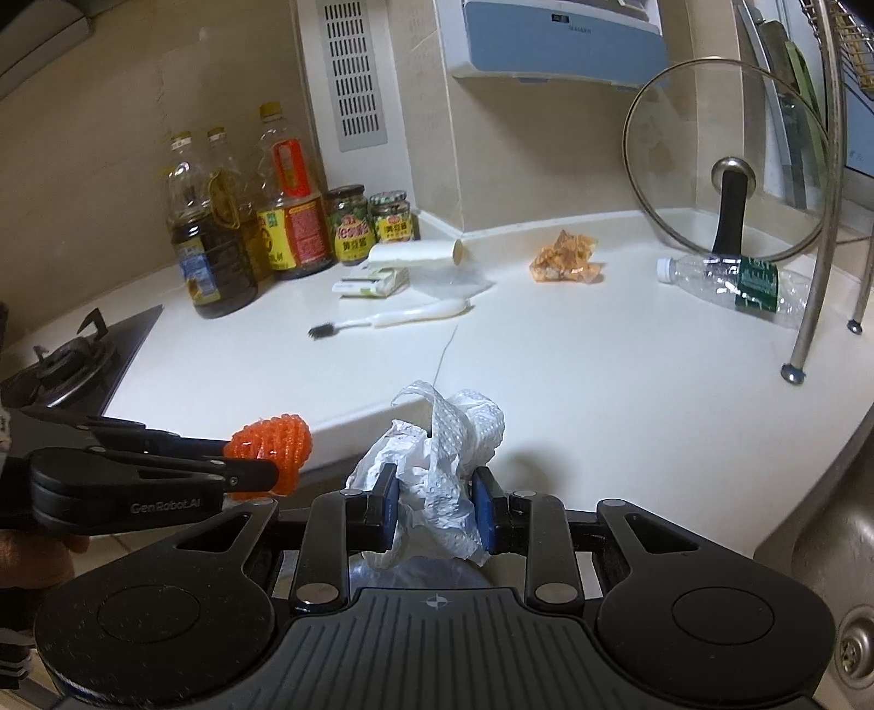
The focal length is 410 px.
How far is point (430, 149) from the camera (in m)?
0.522
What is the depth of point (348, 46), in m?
0.506
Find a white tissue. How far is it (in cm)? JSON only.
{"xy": [435, 511], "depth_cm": 11.3}
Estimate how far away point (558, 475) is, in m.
0.238
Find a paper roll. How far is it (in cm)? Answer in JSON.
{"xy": [429, 252], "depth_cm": 46.5}
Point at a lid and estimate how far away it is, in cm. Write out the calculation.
Location: (383, 198)
Edge pixels: (369, 200), (406, 194)
Span in pixels = √((406 - 369)² + (200 - 194)²) = 37 px
True span ≈ 5.8 cm
Depth = focal length · true span / span in pixels = 410 · 5.8 / 37 = 64.3 cm
